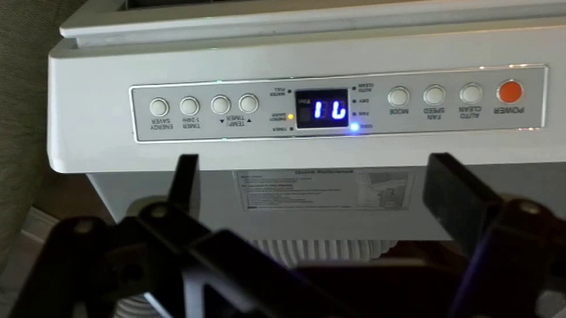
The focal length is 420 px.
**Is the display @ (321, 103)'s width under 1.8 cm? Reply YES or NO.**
NO.

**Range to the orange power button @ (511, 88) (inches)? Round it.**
Close to 12 in.

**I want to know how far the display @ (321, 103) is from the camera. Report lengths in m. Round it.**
Approximately 0.33 m.

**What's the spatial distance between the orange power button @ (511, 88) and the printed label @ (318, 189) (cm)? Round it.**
Looks like 17 cm.

